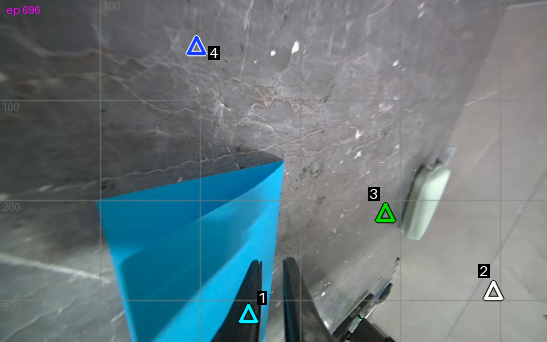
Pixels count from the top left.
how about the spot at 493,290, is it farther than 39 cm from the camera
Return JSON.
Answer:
{"value": true}
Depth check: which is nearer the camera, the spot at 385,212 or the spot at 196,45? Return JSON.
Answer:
{"value": "spot at 196,45"}
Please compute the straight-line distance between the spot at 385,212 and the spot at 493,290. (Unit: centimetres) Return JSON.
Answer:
{"value_cm": 46.8}
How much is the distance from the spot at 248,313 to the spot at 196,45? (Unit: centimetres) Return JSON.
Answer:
{"value_cm": 9.6}
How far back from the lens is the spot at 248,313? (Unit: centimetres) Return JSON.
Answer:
{"value_cm": 6.4}
